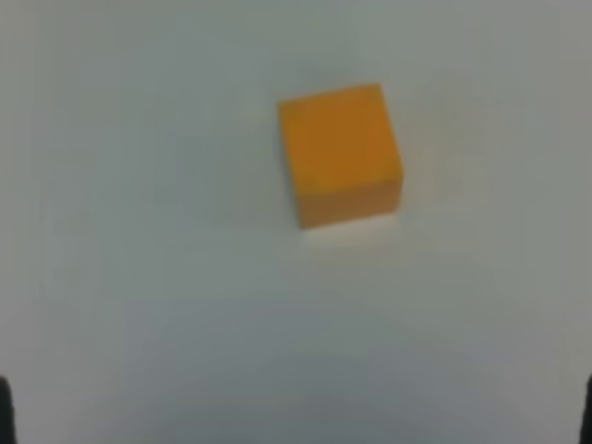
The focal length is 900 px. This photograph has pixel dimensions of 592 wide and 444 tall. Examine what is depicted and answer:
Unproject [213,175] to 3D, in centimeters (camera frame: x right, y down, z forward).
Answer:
(-3.2, -1.8, 34.7)

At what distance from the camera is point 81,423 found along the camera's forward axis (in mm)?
319

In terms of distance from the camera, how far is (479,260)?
0.339m

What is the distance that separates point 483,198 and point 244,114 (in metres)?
0.098

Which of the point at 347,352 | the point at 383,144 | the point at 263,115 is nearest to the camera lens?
the point at 383,144

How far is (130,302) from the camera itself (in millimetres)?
332

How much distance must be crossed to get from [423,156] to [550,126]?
5.2cm

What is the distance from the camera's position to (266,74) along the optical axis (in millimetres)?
361

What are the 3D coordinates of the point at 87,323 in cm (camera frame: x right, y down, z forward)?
(-7.5, 3.7, 32.9)

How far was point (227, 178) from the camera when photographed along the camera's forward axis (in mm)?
347

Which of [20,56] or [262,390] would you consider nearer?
[262,390]

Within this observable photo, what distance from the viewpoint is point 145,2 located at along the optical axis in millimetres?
371

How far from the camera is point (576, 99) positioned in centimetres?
36.0

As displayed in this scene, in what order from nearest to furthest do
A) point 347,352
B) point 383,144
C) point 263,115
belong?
point 383,144 < point 347,352 < point 263,115

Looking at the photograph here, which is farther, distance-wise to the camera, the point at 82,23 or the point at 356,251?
the point at 82,23

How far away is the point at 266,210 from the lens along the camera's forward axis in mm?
344

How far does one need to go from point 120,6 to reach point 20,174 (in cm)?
8.1

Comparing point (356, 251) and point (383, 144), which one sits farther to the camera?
point (356, 251)

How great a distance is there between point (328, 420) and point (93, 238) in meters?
0.109

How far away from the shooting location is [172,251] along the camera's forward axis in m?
0.338

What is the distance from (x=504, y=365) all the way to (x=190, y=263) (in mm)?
119

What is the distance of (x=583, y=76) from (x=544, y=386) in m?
0.124

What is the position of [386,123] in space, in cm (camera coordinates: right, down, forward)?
(3.1, -3.4, 31.0)
